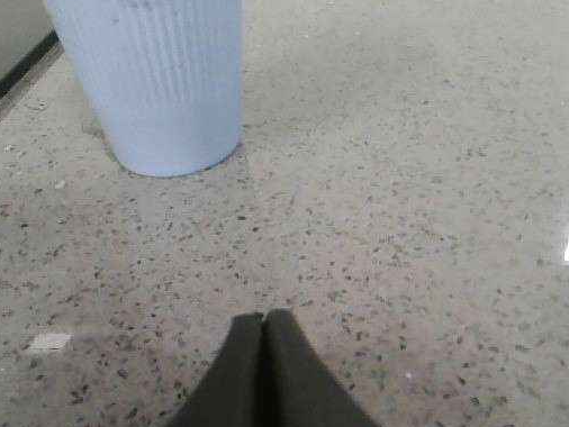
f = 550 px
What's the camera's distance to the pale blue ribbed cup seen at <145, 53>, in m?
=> I'd estimate 0.185 m.
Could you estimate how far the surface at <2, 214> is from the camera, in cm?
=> 21.4 cm, roughly.
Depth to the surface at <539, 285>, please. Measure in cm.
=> Its depth is about 17.0 cm.
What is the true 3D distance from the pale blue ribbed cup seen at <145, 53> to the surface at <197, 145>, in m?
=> I'd say 0.045 m.
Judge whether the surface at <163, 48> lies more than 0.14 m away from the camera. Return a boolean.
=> true
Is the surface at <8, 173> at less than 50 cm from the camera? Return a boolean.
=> true
